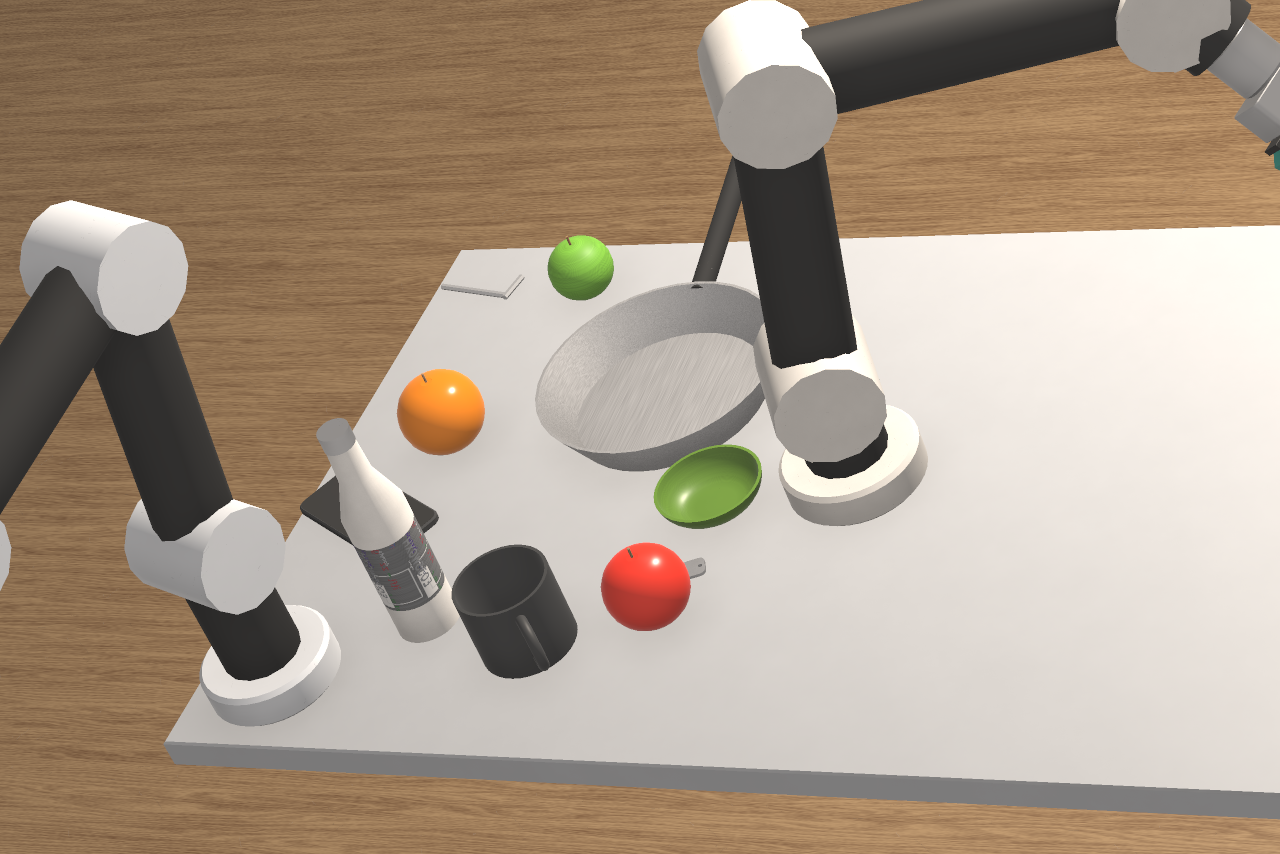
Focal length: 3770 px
Depth check: is the spot at (x=12, y=658) in front of the bowl at (x=709, y=486) from the camera's point of view? Answer: No
Could you estimate how far the bottle at (x=388, y=540) is from the camera? Answer: About 3.3 meters
The bottle at (x=388, y=540) is how far from the bowl at (x=709, y=486)? Answer: About 0.3 meters
depth from camera for the mug at (x=514, y=611) Answer: About 3.2 meters
